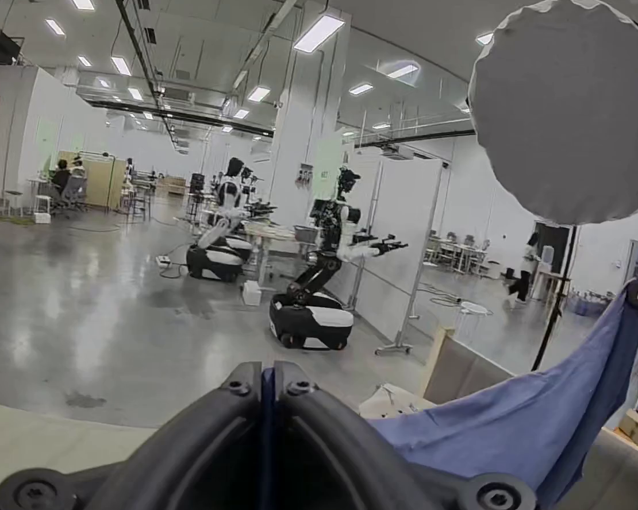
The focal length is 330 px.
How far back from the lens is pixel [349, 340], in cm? 310.4 cm
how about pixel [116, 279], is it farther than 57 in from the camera Yes
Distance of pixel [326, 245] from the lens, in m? 2.773 m
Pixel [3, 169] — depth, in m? 4.160 m
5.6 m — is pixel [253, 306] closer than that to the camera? Yes
